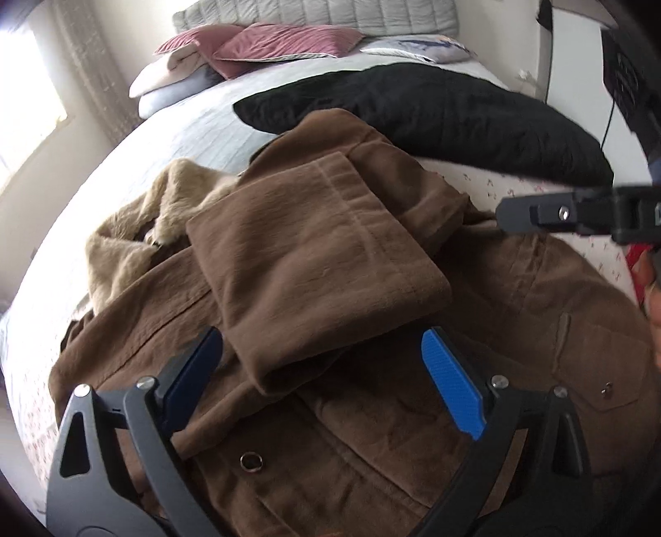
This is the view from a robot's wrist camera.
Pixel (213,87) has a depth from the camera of 91.4 cm.
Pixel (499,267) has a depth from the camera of 15.7 cm.
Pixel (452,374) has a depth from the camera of 7.7 cm.
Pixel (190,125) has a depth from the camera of 60.0 cm.
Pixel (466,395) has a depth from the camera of 6.6 cm.
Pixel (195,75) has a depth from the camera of 86.2 cm.
